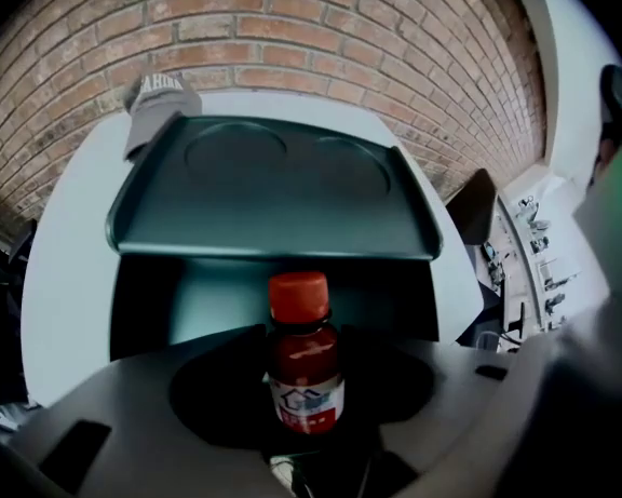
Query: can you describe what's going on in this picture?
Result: a gripper is at a small bottle with a label on it, in front of a dark green box on a white table. a grey cap with letters on it sits toward the back of the table. there's a wall behind it and some cluttered surfaces off to the right.
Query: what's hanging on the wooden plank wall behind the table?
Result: the wall behind the table is brick, not wooden planks.
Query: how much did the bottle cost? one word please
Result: unknown
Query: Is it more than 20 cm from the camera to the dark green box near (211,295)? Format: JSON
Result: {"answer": false}
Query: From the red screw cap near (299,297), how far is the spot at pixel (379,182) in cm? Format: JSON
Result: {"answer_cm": 13.4}
